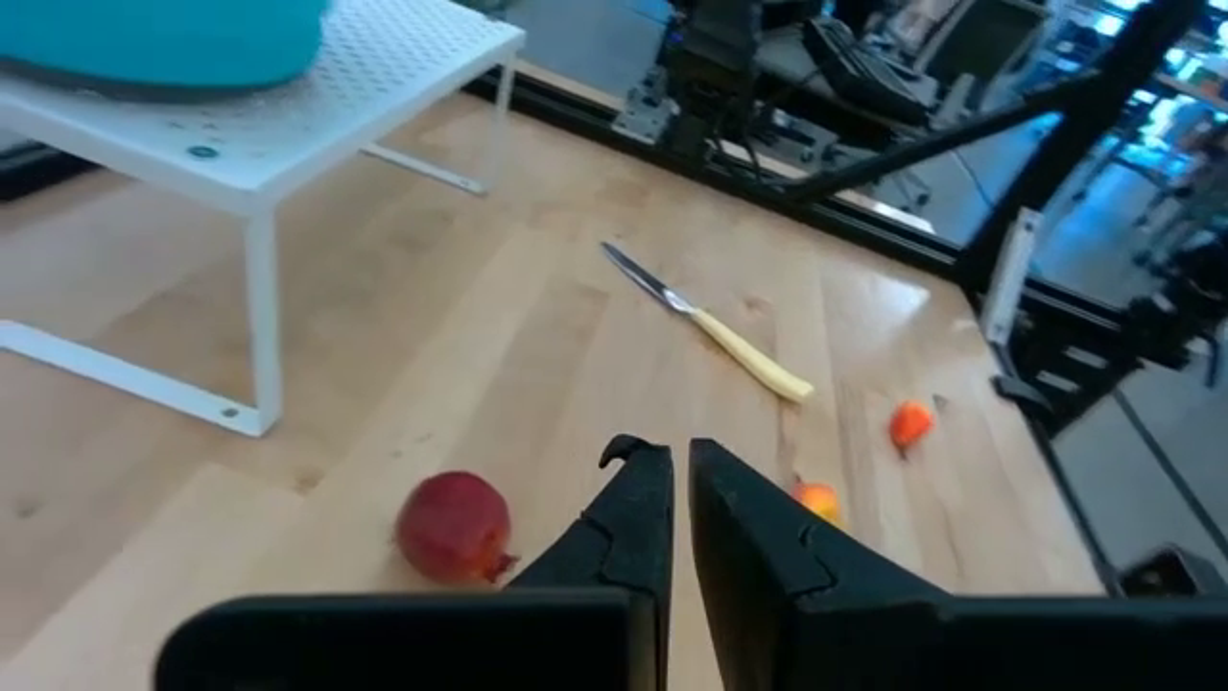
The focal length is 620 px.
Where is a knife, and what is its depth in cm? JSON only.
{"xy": [791, 386], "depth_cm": 44.3}
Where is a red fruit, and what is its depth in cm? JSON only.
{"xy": [453, 521], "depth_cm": 24.9}
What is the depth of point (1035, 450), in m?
0.503
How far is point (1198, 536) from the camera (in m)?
1.961
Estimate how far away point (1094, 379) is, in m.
0.750
